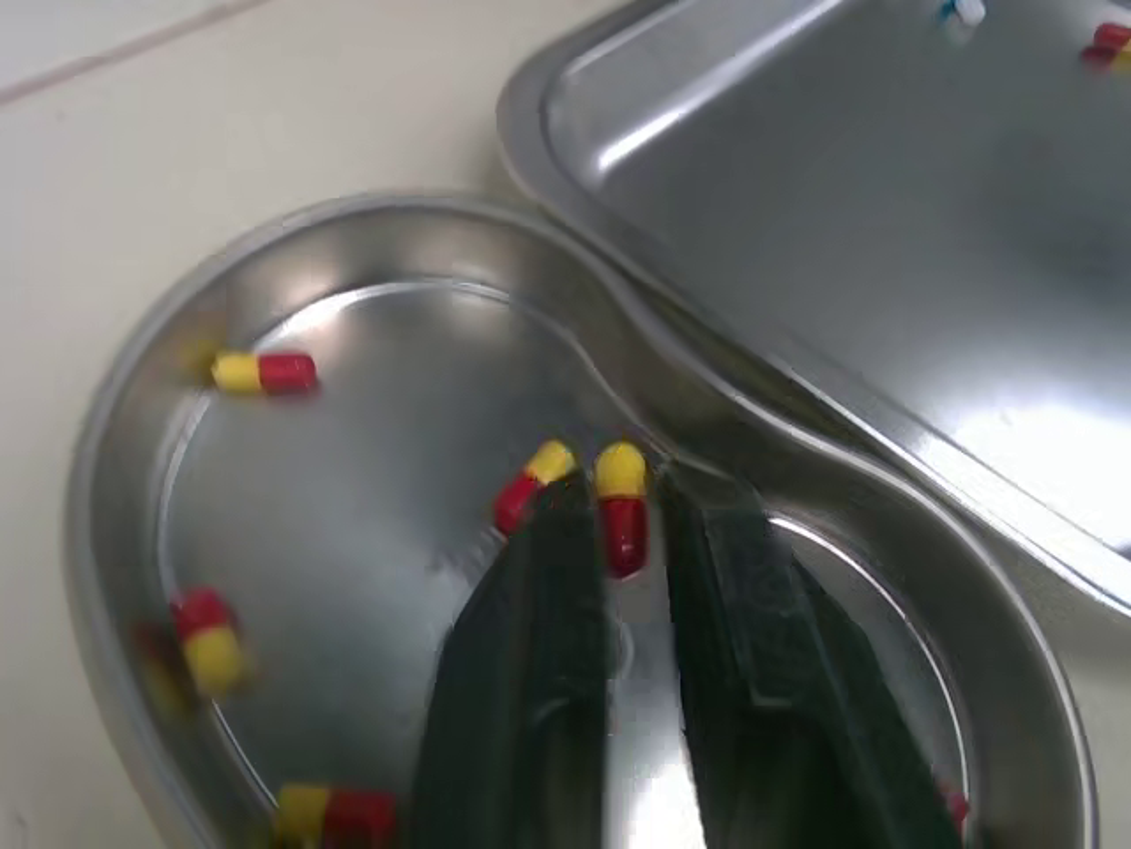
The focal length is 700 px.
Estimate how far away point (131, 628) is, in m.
0.105
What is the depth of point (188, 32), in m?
0.205
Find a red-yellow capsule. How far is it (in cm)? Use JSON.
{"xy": [622, 469], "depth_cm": 11.1}
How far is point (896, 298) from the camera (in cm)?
17.8
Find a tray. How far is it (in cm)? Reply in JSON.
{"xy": [469, 335], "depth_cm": 15.8}
